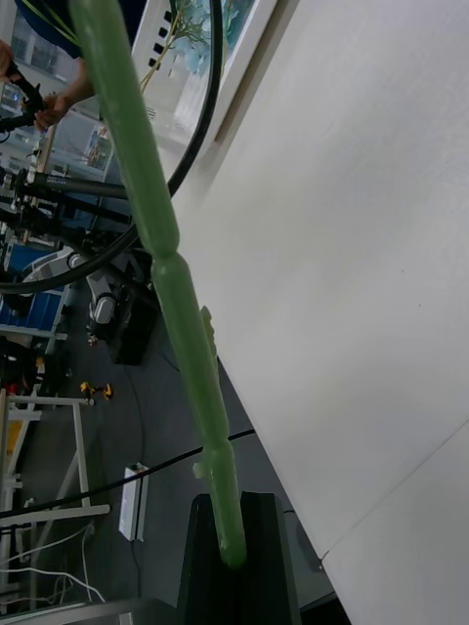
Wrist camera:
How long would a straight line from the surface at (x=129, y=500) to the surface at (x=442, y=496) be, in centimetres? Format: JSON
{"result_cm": 230.4}
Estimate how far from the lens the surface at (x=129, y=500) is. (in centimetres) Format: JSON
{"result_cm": 220.6}
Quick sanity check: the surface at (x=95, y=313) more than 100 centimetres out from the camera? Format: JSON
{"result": true}
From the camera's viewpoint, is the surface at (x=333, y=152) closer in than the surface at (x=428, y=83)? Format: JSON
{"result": false}
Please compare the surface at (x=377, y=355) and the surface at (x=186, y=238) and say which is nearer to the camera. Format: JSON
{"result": "surface at (x=377, y=355)"}
